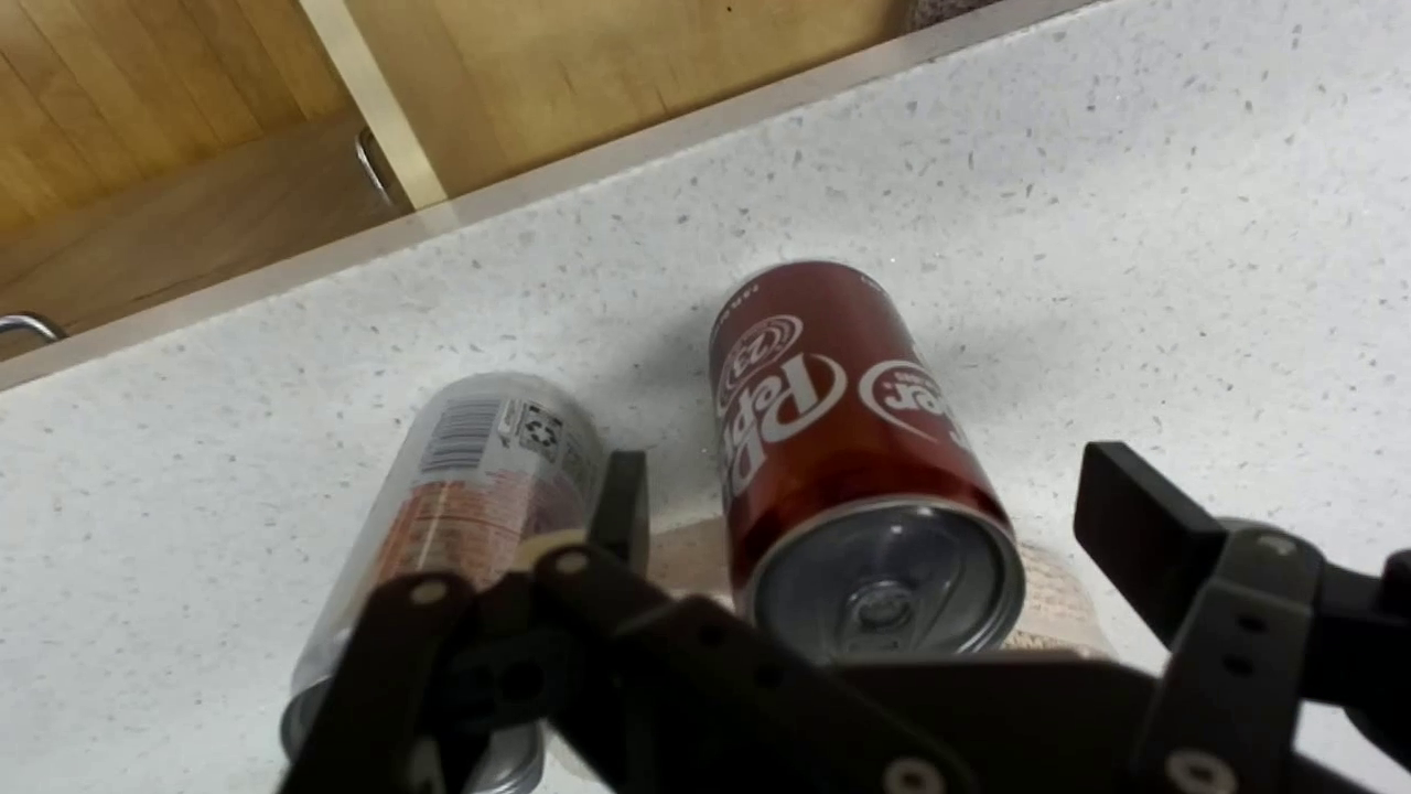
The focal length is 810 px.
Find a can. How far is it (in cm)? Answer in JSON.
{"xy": [874, 555], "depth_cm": 14.9}
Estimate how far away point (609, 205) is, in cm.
20.8
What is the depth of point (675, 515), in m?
0.27
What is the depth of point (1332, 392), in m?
0.26
